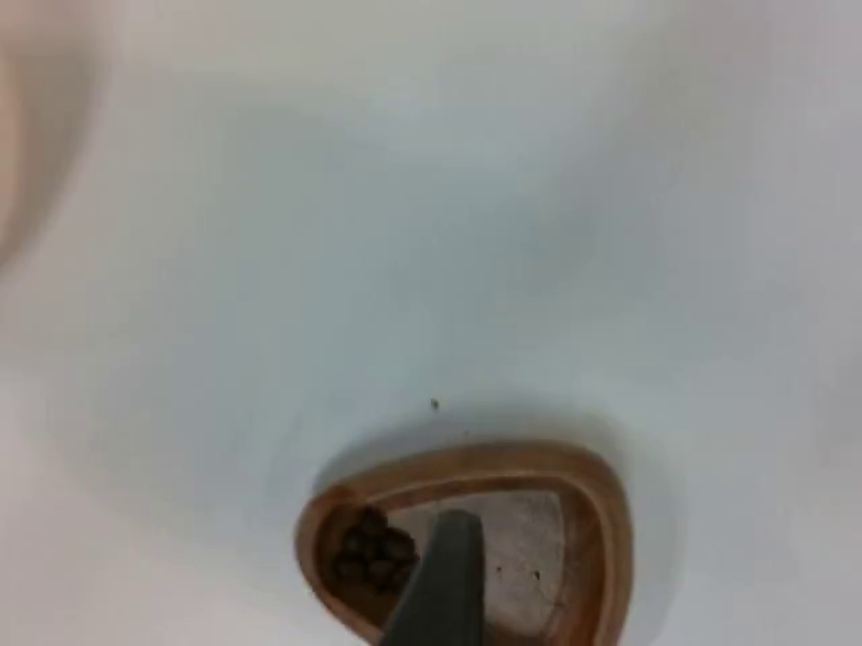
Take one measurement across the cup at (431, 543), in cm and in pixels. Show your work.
True size ≈ 9.6 cm
Edges: (296, 543), (631, 543)
Size in the image = 631 - 296 = 335 px
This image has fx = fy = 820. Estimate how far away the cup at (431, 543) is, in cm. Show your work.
Distance = focal length · true size / size in the image = 820 · 9.6 / 335 = 23.5 cm
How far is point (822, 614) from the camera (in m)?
0.24
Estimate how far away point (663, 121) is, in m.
0.24
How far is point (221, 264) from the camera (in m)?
0.26
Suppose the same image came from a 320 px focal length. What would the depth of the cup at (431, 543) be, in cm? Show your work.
Distance = focal length · true size / size in the image = 320 · 9.6 / 335 = 9.2 cm
